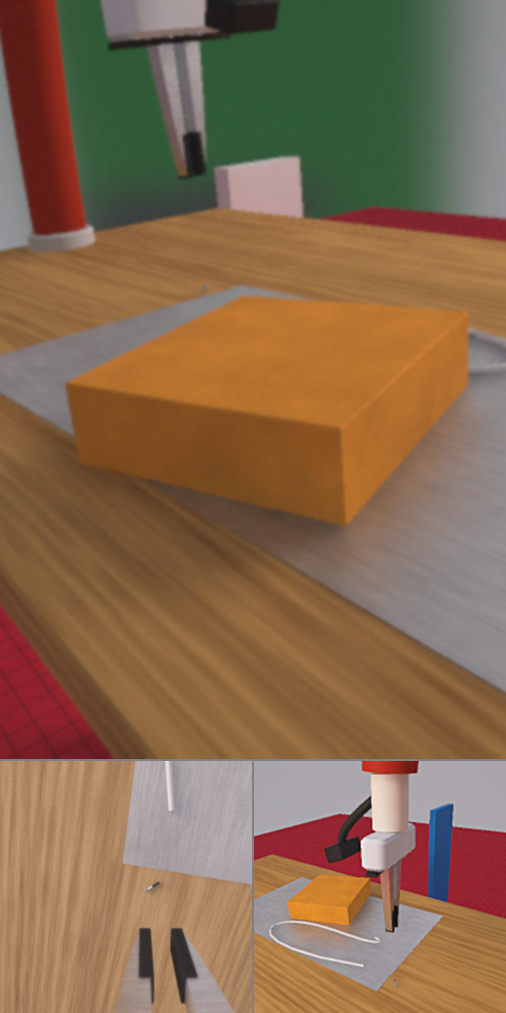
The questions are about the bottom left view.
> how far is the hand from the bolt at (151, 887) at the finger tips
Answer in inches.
4.2
